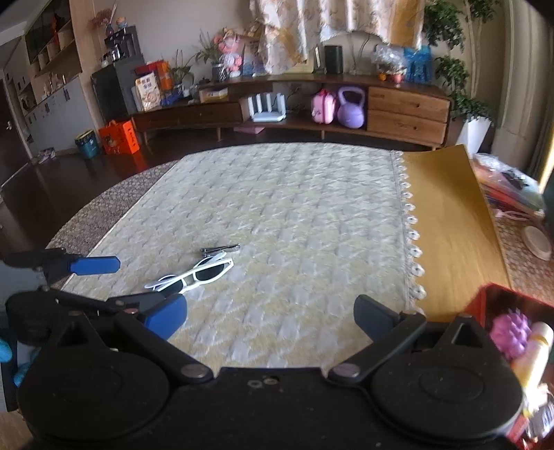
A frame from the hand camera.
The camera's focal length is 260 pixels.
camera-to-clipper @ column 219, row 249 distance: 36.6 cm
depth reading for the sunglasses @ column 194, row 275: 33.7 cm
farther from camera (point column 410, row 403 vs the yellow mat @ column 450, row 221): the yellow mat @ column 450, row 221
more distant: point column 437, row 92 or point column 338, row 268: point column 437, row 92
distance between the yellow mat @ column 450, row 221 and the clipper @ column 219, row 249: 38.3 cm
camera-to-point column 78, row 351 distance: 5.1 cm
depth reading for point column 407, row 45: 109.2 cm
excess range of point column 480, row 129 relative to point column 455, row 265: 79.6 cm
